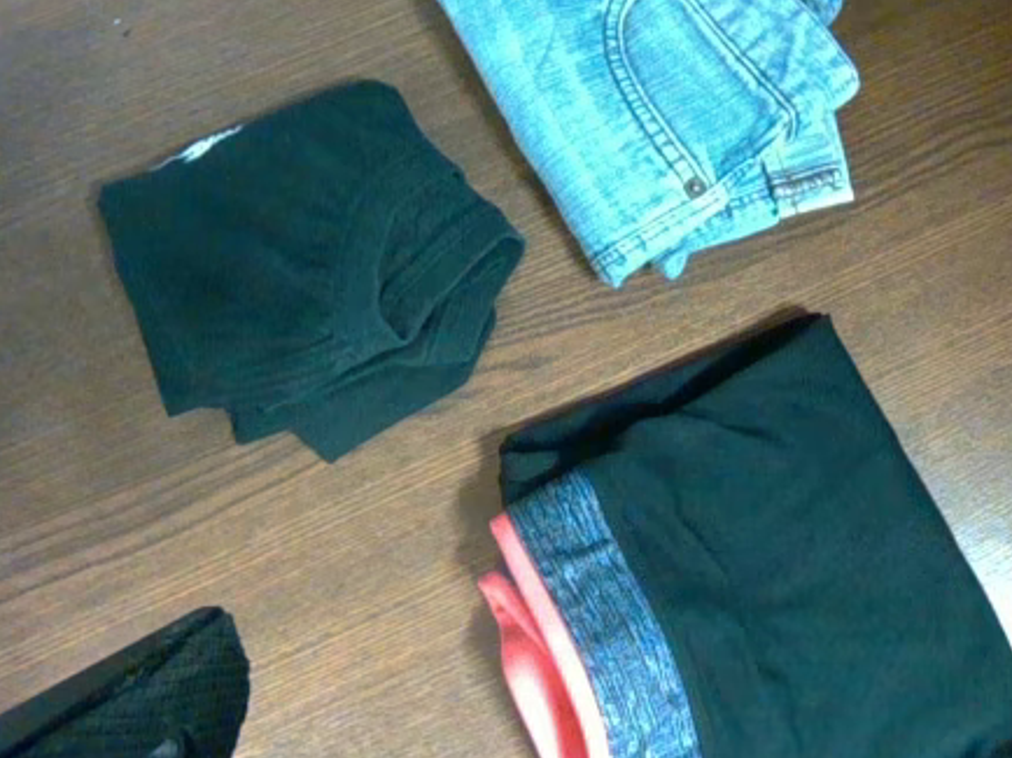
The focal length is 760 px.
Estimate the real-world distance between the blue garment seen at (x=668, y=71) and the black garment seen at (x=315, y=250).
7.1 inches
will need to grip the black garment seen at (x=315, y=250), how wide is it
6.6 inches
